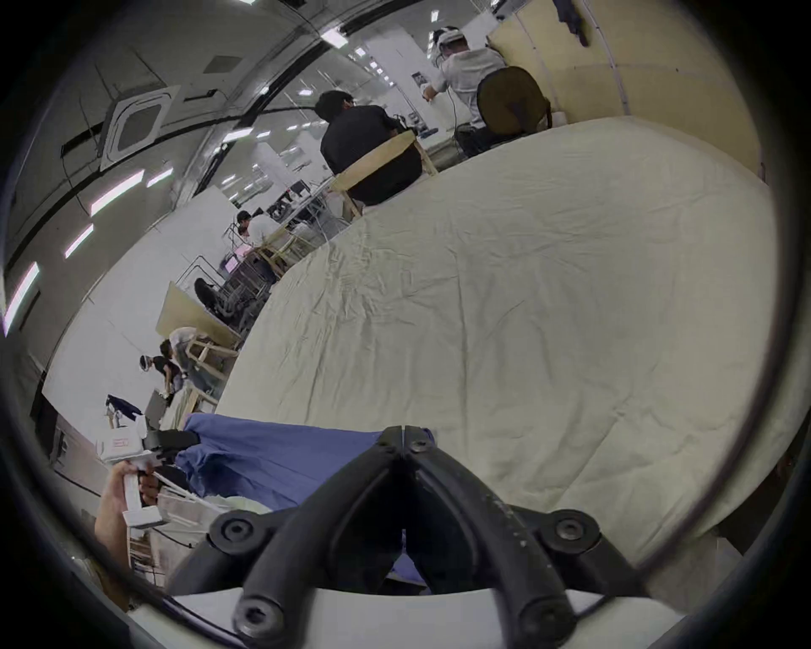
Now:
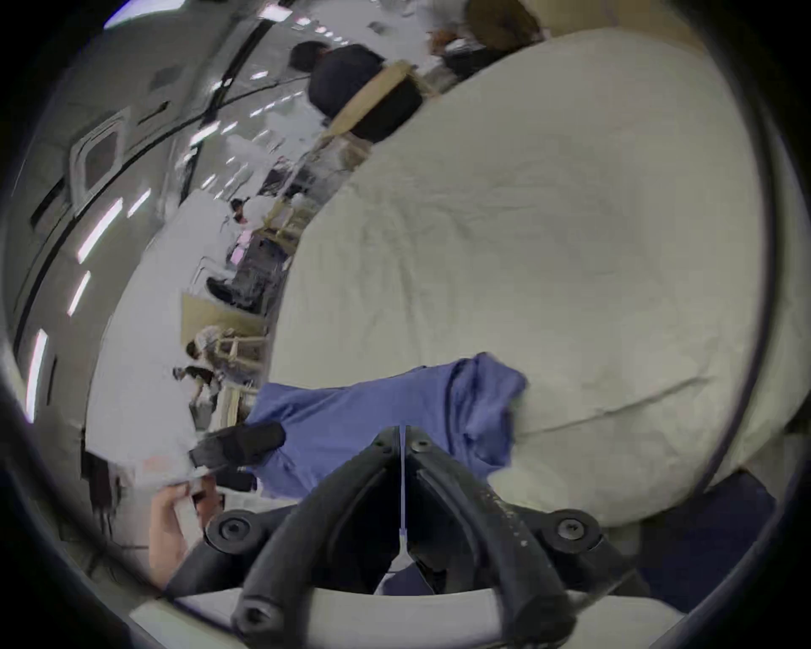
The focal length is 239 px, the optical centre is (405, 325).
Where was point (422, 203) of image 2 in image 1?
[357, 292]
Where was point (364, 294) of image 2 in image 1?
[298, 354]
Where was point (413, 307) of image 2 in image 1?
[318, 378]
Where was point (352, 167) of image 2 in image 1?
[349, 220]
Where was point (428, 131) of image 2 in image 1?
[396, 217]
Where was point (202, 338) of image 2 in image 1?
[176, 336]
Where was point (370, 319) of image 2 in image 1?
[294, 376]
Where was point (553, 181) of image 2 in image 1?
[438, 303]
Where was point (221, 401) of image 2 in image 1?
[178, 400]
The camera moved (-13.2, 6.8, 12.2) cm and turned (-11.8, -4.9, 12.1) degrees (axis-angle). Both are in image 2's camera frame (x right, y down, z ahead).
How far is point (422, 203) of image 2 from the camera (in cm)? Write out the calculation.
Same point in image 1: (357, 292)
Lens distortion: too large to triangulate
Estimated depth ~ 44.2 cm
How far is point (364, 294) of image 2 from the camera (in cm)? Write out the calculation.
Same point in image 1: (298, 354)
Lens distortion: too large to triangulate
Estimated depth ~ 47.5 cm
